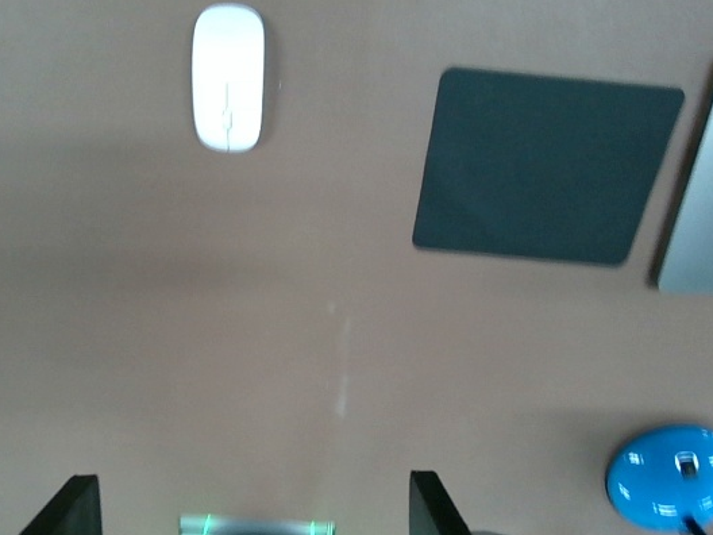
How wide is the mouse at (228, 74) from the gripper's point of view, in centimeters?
6.0 cm
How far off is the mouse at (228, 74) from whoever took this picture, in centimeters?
42.4 cm
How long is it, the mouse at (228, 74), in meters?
0.116 m
